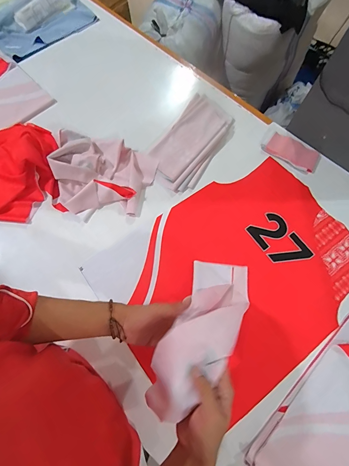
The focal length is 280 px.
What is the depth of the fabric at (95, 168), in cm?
66.9
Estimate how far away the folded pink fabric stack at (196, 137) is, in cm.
72.7
